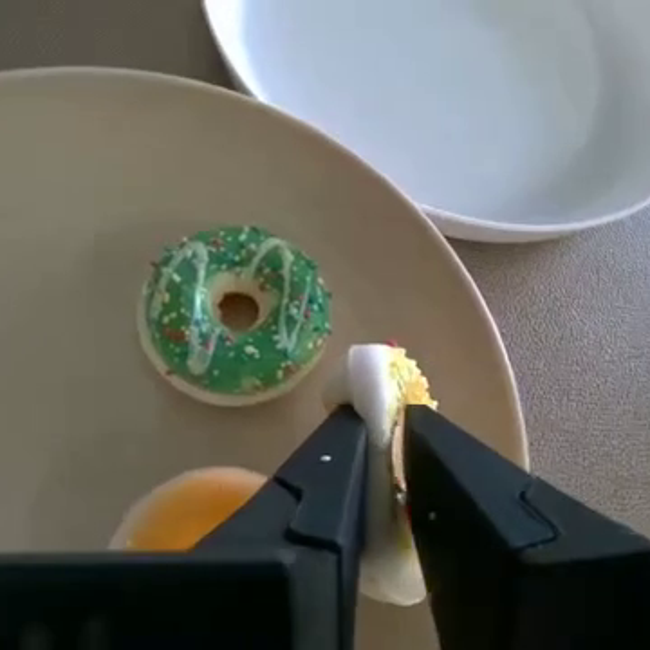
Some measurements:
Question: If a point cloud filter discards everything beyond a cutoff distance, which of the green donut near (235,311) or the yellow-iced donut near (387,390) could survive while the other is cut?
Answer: the yellow-iced donut

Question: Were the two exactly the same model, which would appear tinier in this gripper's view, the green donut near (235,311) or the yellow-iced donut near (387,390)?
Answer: the green donut

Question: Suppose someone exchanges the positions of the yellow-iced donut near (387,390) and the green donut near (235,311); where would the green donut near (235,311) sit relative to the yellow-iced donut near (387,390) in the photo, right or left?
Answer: right

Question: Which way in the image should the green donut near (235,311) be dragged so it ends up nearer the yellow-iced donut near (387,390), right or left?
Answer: right

